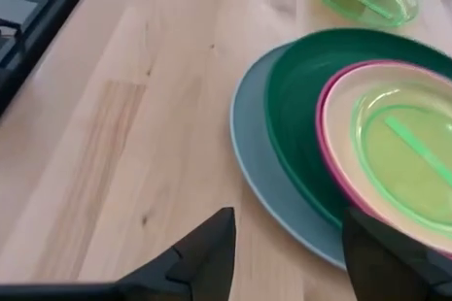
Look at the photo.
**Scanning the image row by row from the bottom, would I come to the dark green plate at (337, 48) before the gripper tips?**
No

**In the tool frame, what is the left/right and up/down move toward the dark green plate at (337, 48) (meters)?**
right by 0.067, up by 0.064

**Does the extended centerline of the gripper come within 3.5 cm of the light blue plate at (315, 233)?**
No

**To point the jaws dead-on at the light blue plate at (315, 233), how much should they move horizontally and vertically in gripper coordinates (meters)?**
right by 0.028, down by 0.056

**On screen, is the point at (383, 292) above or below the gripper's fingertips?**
Below

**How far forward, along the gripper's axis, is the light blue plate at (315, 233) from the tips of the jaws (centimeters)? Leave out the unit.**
9.1

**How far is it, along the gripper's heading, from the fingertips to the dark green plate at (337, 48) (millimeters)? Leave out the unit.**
238

